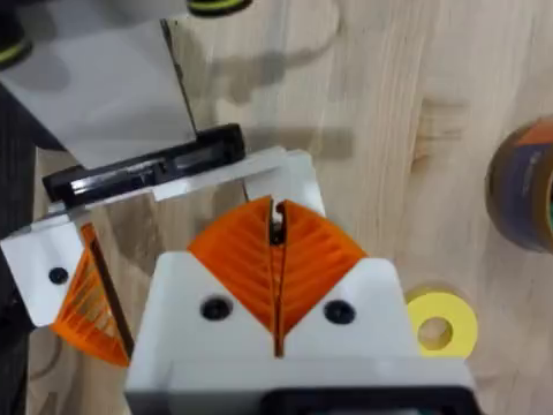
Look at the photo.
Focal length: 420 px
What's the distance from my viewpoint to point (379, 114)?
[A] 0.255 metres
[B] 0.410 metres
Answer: B
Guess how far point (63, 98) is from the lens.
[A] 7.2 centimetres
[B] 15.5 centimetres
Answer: B
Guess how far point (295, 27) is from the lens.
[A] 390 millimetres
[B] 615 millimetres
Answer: A
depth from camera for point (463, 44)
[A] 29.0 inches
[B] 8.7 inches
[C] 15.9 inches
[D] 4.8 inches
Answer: C
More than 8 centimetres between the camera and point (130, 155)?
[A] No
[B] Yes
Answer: B
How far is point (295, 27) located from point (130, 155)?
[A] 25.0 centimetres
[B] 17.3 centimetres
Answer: A
